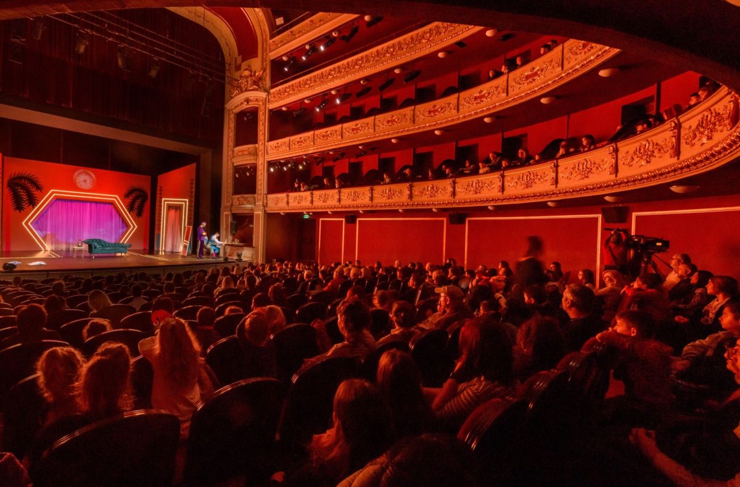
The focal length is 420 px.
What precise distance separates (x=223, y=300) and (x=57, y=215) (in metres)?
18.2

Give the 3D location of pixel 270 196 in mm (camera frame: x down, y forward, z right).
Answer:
(-2157, 19312, -4614)

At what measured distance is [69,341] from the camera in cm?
417

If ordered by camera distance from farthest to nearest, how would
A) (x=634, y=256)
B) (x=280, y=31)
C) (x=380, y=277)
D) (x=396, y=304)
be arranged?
1. (x=280, y=31)
2. (x=380, y=277)
3. (x=634, y=256)
4. (x=396, y=304)

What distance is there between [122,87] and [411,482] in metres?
20.2

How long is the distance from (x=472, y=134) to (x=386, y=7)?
1216cm

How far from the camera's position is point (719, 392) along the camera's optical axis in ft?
9.69

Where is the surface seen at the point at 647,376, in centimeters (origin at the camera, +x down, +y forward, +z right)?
(86, 267, 178)

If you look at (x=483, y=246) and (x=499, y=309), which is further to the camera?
(x=483, y=246)

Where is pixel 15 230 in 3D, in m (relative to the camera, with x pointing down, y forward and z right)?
(-0.54, 17.83, -15.15)

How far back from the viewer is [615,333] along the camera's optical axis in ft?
9.33

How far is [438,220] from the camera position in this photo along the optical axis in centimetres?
1500

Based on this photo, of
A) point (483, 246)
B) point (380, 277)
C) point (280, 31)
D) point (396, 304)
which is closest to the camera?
point (396, 304)

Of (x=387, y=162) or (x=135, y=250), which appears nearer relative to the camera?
(x=387, y=162)

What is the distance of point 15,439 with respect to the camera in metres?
2.26

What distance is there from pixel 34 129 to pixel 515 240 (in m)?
20.1

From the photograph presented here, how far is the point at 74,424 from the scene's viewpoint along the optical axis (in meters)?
1.74

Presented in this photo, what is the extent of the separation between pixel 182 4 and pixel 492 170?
10075 mm

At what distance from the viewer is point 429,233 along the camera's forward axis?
15273 mm

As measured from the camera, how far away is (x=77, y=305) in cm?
621

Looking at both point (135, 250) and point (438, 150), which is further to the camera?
point (135, 250)

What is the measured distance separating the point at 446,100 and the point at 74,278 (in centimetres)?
1160

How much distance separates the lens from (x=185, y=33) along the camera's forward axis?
19.1 meters
